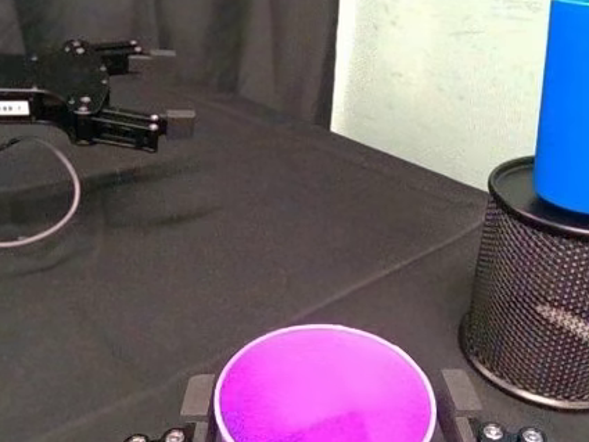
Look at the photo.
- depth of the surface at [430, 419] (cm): 14
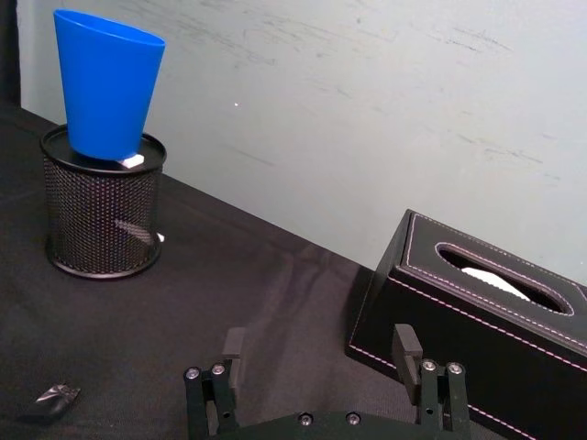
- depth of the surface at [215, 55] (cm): 69
